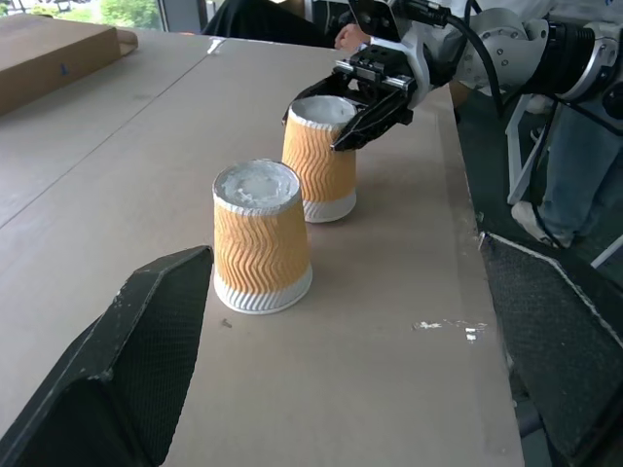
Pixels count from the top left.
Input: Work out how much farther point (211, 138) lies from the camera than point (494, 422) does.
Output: 8.7 inches
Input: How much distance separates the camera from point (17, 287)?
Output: 10.6 inches
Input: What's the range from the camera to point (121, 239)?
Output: 12.1 inches
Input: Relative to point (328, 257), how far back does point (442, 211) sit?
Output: 1.9 inches
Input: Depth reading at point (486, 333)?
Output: 10.0 inches
